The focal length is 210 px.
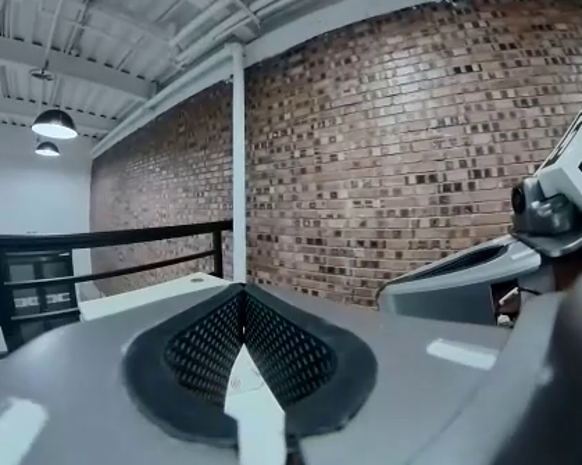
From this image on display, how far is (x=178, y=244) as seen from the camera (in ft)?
7.19

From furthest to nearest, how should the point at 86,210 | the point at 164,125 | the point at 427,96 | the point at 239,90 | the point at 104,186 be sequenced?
the point at 86,210 → the point at 104,186 → the point at 164,125 → the point at 239,90 → the point at 427,96

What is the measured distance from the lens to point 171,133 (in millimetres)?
2116

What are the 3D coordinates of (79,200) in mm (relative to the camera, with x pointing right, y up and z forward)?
(-5529, 562, 3816)

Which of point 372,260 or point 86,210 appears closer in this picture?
point 372,260

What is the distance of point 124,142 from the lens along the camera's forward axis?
9.256 ft

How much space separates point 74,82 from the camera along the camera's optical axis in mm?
1550

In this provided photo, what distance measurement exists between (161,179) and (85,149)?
14.011 feet

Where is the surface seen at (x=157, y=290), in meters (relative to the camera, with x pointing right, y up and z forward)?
(-0.540, -0.270, 0.776)

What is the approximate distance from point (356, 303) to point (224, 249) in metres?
1.16

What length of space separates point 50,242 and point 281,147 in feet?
5.06

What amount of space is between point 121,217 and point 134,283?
4.028ft

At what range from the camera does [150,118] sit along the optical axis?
2318 millimetres

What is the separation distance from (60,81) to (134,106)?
4.648 ft

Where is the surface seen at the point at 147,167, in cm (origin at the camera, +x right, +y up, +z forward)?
(-201.7, 87.1, 242.6)

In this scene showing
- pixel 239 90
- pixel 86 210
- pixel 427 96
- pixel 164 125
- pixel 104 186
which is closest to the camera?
pixel 427 96

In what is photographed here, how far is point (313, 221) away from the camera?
57.75 inches

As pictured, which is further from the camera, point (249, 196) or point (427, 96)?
point (249, 196)

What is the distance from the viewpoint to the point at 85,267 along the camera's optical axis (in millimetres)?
4320

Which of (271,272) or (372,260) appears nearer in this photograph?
(372,260)

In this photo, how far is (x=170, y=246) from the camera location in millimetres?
2283

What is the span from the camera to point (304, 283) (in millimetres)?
1550

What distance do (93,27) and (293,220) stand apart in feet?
9.24
